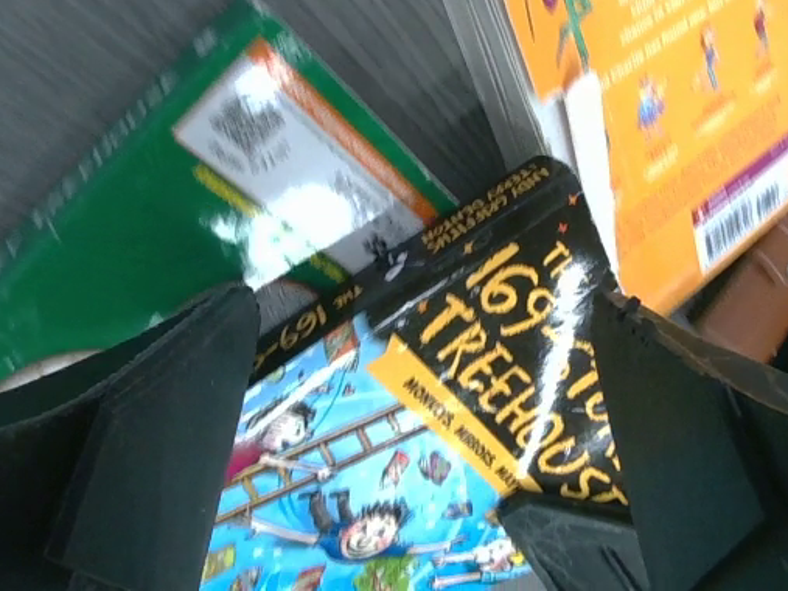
How much more forward travel do the fingers need to be level with the book near x=251, y=171? Use a full sentence. The remaining forward travel before the fingers are even with the book near x=251, y=171 is 0.016 metres.
Please report the distance between the fingertips and the brown wallet. Tell me briefly. The brown wallet lies roughly 0.222 metres from the fingertips.
If you want to line up with the book near x=251, y=171, is it a left or a right move? Use a full sentence. In the photo, the book near x=251, y=171 is found to the left of the gripper.
